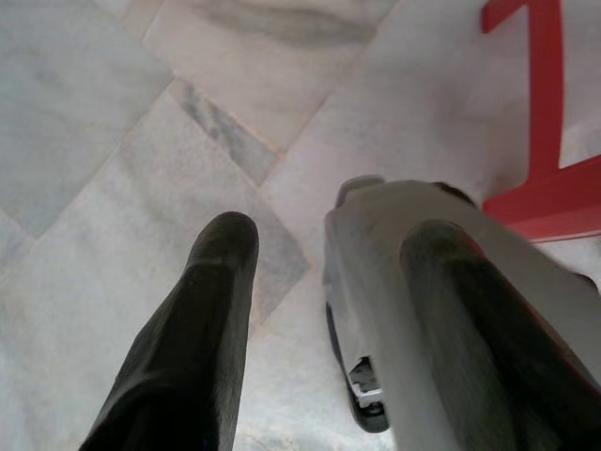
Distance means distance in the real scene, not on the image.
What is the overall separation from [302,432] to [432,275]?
53.2 centimetres

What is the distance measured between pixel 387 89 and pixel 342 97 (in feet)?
0.212

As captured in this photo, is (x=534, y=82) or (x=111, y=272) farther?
(x=111, y=272)

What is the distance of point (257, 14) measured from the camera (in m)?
0.560

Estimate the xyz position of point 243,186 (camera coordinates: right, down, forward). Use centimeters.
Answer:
(-8.5, -5.8, 55.4)

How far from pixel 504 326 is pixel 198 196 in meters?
0.531

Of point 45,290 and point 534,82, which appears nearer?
point 534,82

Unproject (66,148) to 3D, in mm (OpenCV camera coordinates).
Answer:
(-355, -117, 574)

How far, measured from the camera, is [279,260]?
0.547 m

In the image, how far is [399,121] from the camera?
54.3cm

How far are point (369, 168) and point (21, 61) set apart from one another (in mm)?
550

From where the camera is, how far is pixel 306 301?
542mm

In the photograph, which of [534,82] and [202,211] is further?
[202,211]

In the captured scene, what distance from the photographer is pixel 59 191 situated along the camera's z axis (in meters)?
0.573

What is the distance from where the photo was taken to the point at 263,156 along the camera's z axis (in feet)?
1.816

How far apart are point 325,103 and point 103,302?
1.421 feet

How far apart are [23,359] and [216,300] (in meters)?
0.667

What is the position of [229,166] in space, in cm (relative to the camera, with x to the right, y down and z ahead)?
(-10.6, -8.7, 55.7)

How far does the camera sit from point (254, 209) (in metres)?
0.552

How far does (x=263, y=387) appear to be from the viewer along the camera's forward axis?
0.542 m

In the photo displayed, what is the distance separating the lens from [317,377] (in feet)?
1.764
